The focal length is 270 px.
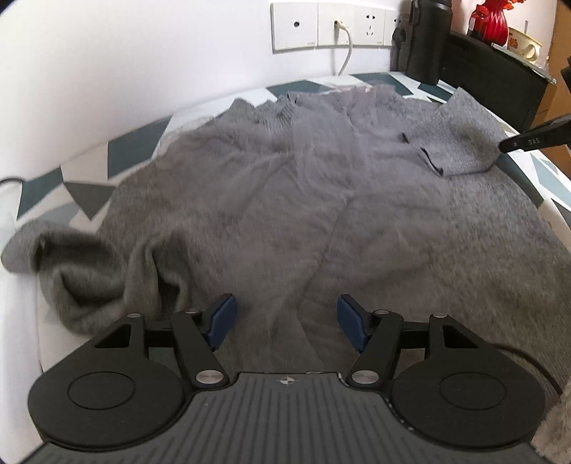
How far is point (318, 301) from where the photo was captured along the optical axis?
16.5 centimetres

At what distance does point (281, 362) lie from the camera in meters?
0.141

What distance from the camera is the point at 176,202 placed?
211mm

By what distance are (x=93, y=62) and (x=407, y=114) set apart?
451mm

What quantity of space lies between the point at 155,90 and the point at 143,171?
0.596 feet

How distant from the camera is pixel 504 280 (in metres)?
0.167

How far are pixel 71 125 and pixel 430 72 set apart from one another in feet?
2.231

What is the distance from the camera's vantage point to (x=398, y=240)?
0.624ft

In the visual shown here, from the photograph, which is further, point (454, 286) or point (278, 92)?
point (278, 92)

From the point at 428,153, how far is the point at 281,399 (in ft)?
1.002

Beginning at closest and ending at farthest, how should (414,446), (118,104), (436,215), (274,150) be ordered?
(414,446)
(436,215)
(274,150)
(118,104)

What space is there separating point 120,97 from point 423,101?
482mm

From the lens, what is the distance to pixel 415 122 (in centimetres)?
31.3

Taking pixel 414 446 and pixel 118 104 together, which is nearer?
pixel 414 446

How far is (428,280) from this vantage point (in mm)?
171

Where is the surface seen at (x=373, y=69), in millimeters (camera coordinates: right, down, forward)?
(193, -368, 482)

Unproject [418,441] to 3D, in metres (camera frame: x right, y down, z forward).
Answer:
(0.026, 0.041, 0.036)

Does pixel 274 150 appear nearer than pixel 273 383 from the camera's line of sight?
No

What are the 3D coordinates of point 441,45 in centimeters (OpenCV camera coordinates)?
(32.9, -40.2, 38.1)

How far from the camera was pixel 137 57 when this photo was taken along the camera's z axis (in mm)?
267

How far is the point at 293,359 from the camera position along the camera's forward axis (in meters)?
0.142

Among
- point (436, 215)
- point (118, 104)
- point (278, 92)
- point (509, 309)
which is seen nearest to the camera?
point (509, 309)

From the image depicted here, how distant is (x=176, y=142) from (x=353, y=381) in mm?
284
